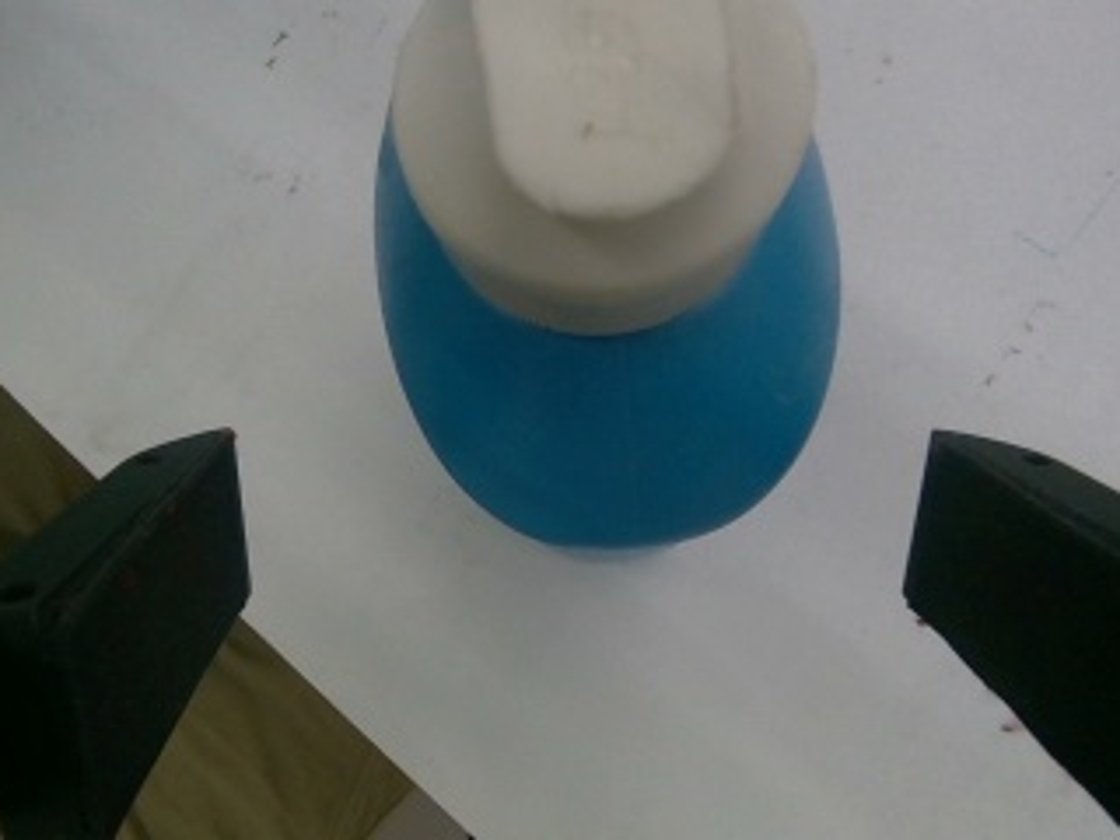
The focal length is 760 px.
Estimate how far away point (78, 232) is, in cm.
27.9
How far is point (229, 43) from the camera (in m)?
0.28
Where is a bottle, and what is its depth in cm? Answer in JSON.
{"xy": [610, 246], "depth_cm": 5.2}
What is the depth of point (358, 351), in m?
0.26
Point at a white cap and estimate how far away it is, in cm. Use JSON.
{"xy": [603, 117], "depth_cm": 4.7}
